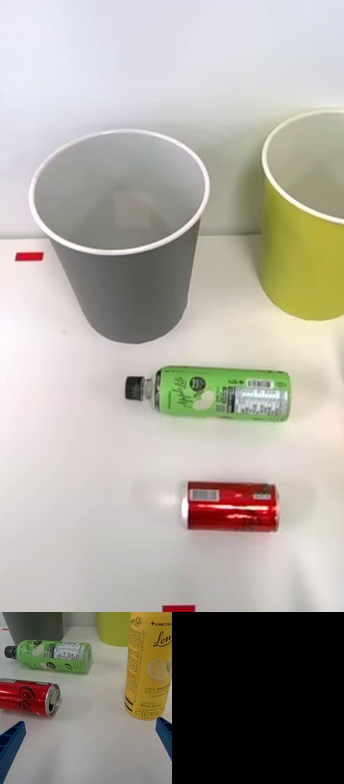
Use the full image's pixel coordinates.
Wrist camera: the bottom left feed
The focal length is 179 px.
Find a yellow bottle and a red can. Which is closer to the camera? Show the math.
Yellow bottle: pixel (153, 658), depth ≈ 21.4 cm
Red can: pixel (24, 697), depth ≈ 26.8 cm
Compare the depths: 21.4 < 26.8
Answer: yellow bottle
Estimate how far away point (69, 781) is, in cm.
20.4
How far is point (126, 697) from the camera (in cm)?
27.7
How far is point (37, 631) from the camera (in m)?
0.489
